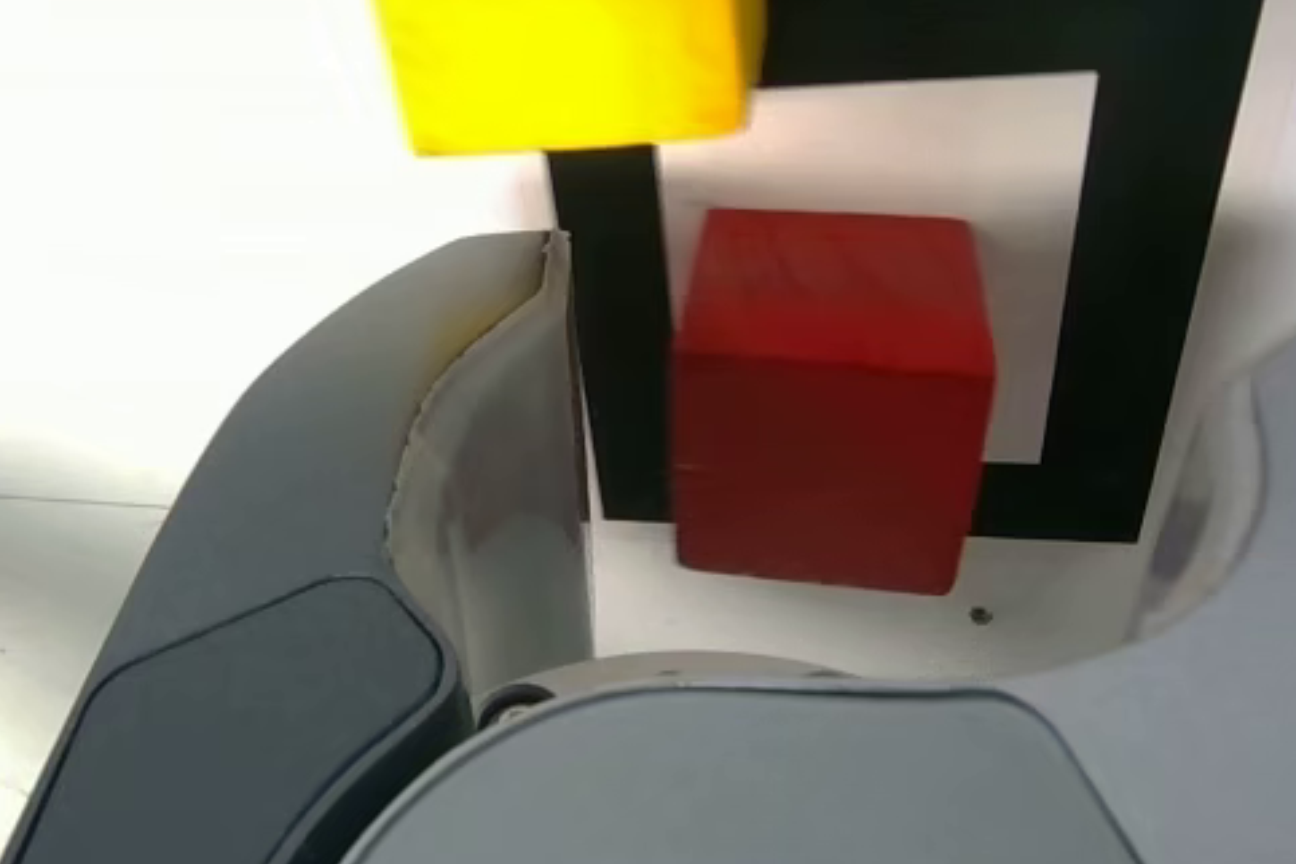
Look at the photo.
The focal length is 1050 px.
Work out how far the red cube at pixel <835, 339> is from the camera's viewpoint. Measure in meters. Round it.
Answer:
0.14 m
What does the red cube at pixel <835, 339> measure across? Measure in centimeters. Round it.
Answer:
4 cm
